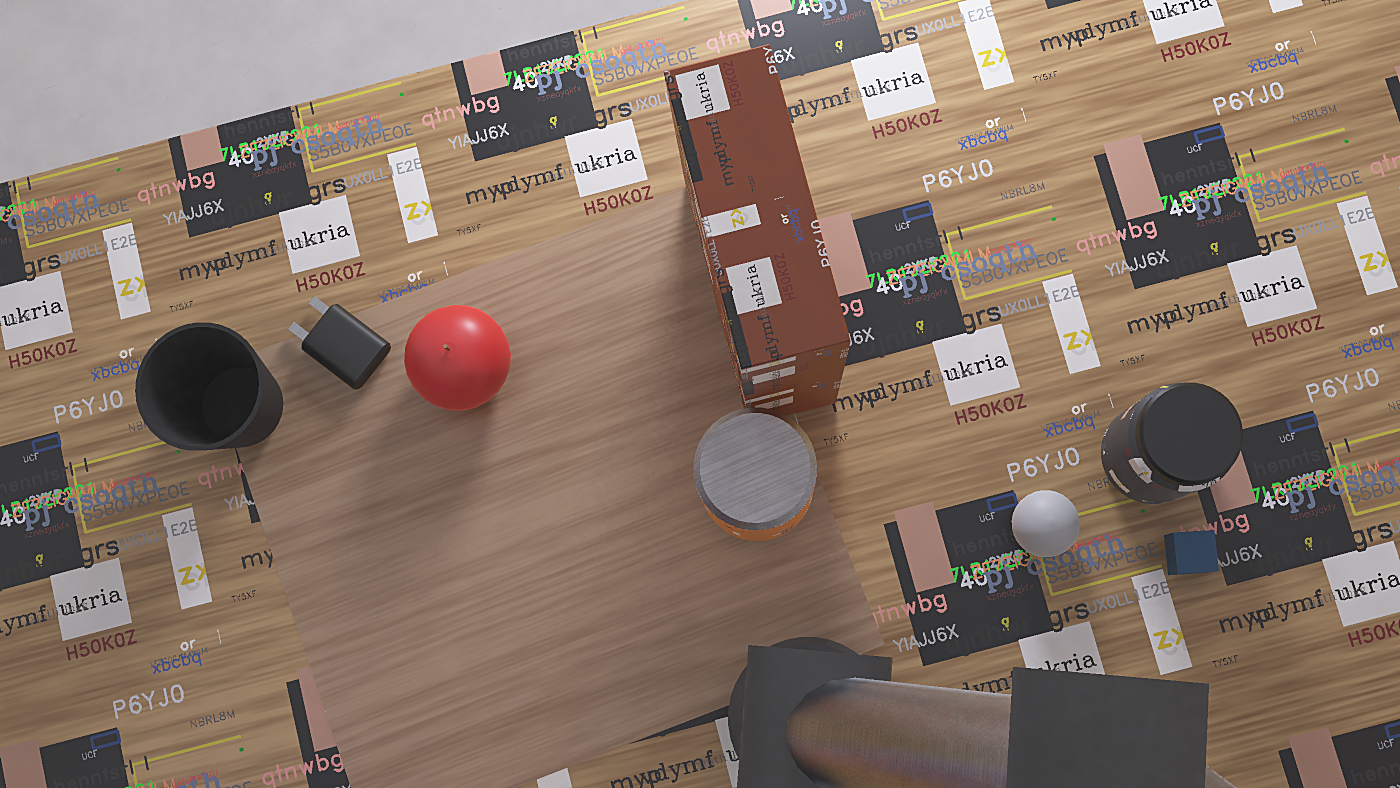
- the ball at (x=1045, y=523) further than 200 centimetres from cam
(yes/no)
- No.
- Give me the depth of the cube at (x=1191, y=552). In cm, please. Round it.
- About 106 centimetres.
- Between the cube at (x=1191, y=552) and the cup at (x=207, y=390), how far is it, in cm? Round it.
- About 66 centimetres.
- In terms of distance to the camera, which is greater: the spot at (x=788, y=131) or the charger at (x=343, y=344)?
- The charger at (x=343, y=344).
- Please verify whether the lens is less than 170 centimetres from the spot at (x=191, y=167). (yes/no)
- Yes.
